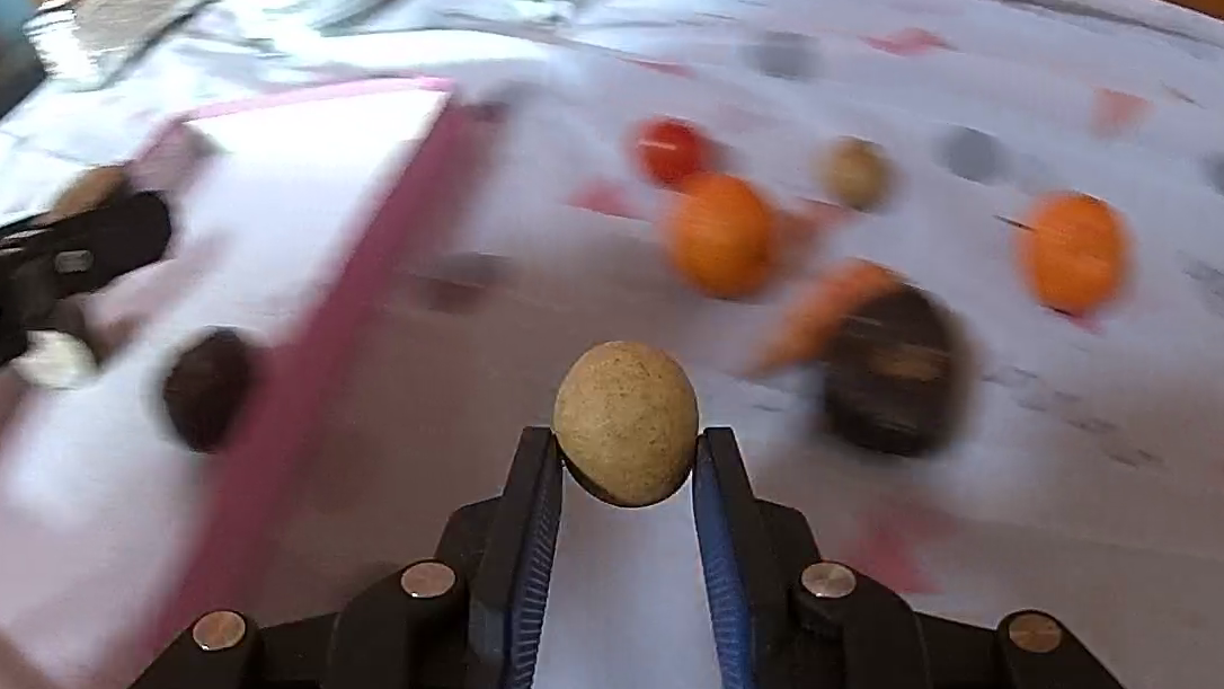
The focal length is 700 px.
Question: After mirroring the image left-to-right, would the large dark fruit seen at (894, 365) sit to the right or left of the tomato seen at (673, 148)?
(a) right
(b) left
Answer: b

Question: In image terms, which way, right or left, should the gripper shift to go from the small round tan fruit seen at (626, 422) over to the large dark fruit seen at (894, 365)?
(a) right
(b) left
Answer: a

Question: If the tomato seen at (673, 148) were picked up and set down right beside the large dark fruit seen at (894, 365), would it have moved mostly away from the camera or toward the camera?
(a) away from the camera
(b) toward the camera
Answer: b

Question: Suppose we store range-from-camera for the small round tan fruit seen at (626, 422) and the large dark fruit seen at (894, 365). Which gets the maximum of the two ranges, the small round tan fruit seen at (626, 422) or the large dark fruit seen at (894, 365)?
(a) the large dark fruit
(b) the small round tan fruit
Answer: a

